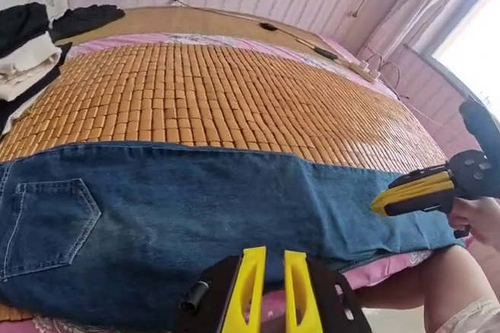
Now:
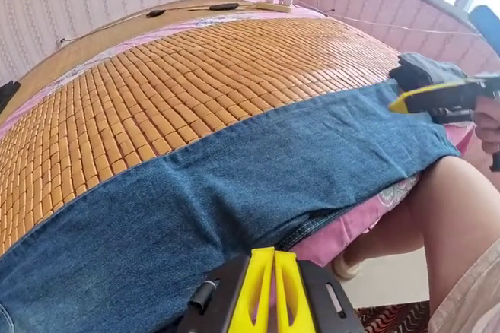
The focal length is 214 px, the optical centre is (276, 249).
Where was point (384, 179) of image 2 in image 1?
[416, 244]
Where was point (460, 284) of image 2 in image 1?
[451, 320]
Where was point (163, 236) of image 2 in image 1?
[295, 217]
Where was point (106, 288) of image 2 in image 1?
[242, 231]
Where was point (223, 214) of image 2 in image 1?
[334, 223]
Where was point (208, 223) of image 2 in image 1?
[325, 223]
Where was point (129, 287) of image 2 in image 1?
[264, 239]
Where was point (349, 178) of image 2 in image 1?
[400, 234]
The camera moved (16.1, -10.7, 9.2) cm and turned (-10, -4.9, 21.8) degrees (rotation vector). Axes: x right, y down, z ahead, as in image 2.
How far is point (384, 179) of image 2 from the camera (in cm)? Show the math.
Match in image 1: (416, 244)
Lens distortion: too large to triangulate
Depth: about 32.0 cm
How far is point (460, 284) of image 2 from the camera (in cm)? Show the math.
Match in image 1: (451, 320)
Lens distortion: too large to triangulate
Depth: about 22.5 cm
